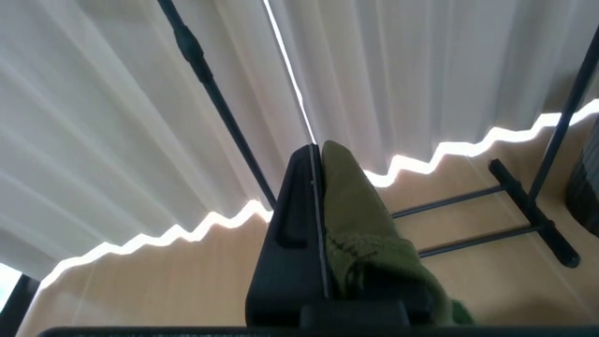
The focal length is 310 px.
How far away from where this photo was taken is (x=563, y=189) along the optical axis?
97.0 cm

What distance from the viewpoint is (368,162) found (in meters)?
1.15

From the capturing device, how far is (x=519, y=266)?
2.873 feet

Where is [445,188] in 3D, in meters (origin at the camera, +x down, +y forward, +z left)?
(0.083, 1.107, -0.539)

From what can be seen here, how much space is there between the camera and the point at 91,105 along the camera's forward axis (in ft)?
2.88

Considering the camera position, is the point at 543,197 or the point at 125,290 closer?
the point at 543,197

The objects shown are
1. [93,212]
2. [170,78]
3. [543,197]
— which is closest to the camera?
[170,78]

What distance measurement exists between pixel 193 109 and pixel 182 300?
70.4cm

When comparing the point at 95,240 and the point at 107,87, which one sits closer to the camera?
the point at 107,87

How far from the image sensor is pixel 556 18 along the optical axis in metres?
0.84

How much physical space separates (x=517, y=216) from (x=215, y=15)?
42.00 inches

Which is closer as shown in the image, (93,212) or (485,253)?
(485,253)

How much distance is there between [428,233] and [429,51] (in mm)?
570

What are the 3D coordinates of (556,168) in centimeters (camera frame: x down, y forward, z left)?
(0.9, 102.0, -87.1)

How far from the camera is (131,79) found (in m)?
0.81

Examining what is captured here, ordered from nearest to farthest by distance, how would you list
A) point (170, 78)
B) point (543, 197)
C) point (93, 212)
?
point (170, 78)
point (543, 197)
point (93, 212)

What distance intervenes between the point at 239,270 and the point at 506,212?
935 mm

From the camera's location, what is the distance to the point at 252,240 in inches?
47.38

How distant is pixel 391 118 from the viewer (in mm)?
1029

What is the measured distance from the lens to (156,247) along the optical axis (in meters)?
1.31

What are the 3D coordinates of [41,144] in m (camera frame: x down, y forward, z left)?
(-0.064, 0.937, 0.777)

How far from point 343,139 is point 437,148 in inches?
14.80

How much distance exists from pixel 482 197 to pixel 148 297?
1.27 meters
